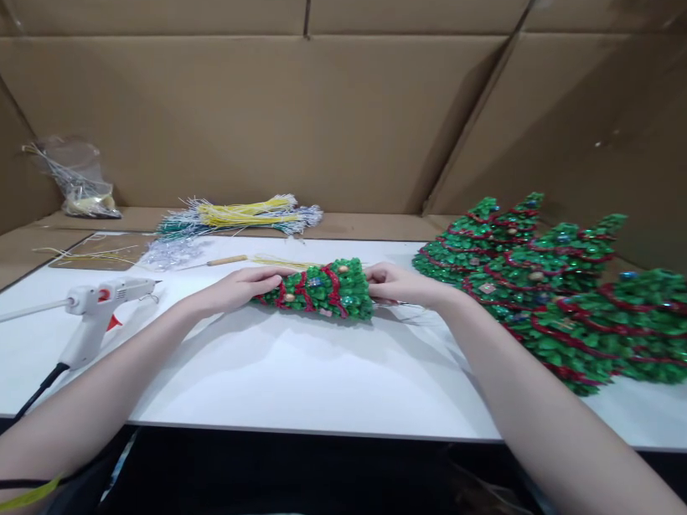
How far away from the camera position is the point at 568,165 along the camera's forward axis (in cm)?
73.5

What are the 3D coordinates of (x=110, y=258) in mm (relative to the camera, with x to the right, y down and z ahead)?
(-404, 4, 369)

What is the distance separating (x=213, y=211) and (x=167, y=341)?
0.384 m

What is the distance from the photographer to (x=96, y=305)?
21.2cm

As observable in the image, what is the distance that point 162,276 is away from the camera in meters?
0.370

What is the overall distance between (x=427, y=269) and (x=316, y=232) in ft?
0.756

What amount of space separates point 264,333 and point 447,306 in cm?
20.4

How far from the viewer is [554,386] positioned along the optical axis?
0.275 meters

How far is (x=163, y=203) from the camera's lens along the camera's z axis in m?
0.567

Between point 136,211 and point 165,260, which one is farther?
point 136,211

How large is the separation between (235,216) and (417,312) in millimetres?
400

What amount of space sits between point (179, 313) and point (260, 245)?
294 mm

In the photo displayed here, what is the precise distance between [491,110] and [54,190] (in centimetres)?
99.4

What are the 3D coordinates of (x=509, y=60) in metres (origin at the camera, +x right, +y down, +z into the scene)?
(0.276, -0.457, 0.536)

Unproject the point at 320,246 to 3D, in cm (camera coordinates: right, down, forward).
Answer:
(-4.9, -3.0, 53.9)

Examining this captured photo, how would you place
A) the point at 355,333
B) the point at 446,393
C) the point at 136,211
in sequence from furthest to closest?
the point at 136,211 → the point at 355,333 → the point at 446,393

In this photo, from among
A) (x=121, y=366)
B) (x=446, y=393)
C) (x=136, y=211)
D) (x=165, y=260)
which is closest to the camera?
(x=121, y=366)

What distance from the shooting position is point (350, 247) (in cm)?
55.7

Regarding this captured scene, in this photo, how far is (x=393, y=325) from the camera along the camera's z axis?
37.7cm

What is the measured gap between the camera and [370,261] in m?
0.522

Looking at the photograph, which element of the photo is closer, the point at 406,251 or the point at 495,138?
the point at 406,251

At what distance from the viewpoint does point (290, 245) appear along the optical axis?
521 millimetres

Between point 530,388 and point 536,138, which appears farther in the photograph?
point 536,138
